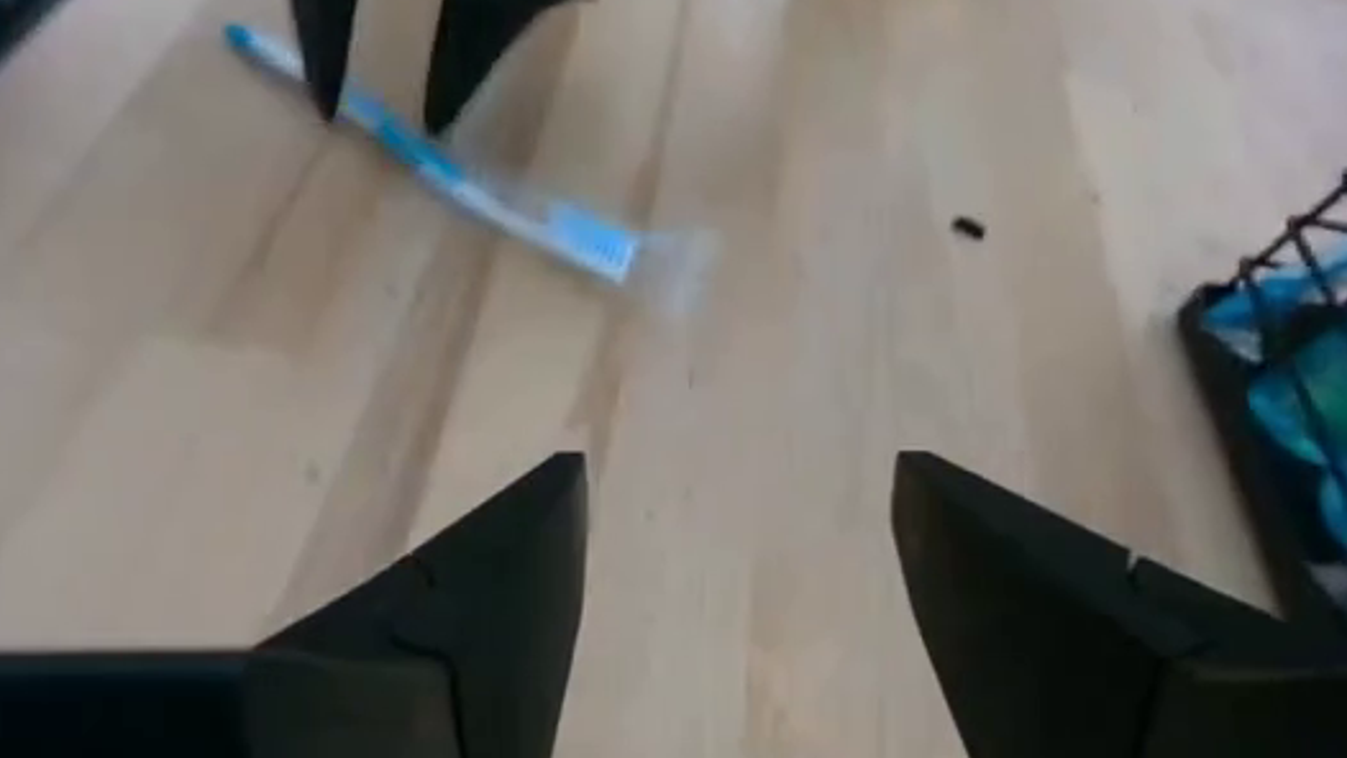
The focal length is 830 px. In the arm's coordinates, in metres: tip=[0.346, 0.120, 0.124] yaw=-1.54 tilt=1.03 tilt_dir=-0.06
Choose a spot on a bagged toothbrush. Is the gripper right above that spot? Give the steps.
Bagged toothbrush: pixel (651, 265)
Going straight down, the gripper lands at: (633, 716)
Error right in the picture ≈ 0.002 m
Error up in the picture ≈ 0.146 m
Picture right, in the arm's axes = (cos(yaw), sin(yaw)) = (cos(-1.54), sin(-1.54)) = (0.031, -1.000)
Picture up, in the arm's axes = (-sin(yaw), cos(yaw)) = (1.000, 0.031)
Move = error right × picture right + error up × picture up = 0.002 × (0.031, -1.000) + 0.146 × (1.000, 0.031) = (0.146, 0.003) m
Goal = tip + move = (0.346, 0.120) + (0.146, 0.003) = (0.492, 0.123) m
Distance to move = √(0.146² + 0.003²) = 0.146 m
Lined up (within 0.02 m)? 0.146 ≥ 0.02, so no
